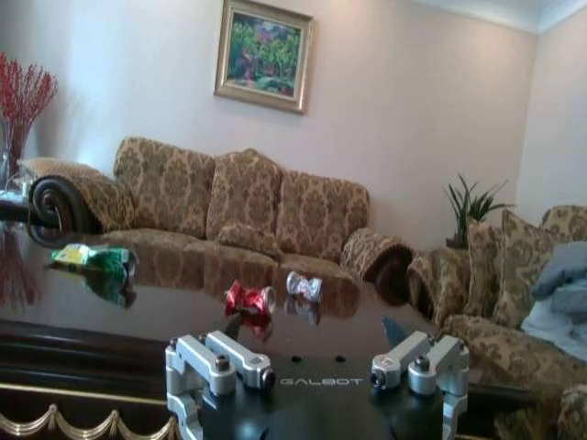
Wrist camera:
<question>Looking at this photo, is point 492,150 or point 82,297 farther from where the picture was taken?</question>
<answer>point 492,150</answer>
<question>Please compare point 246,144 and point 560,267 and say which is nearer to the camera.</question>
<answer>point 560,267</answer>
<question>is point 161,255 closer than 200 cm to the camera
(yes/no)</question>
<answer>yes</answer>
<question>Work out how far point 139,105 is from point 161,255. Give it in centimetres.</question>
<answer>186 cm</answer>
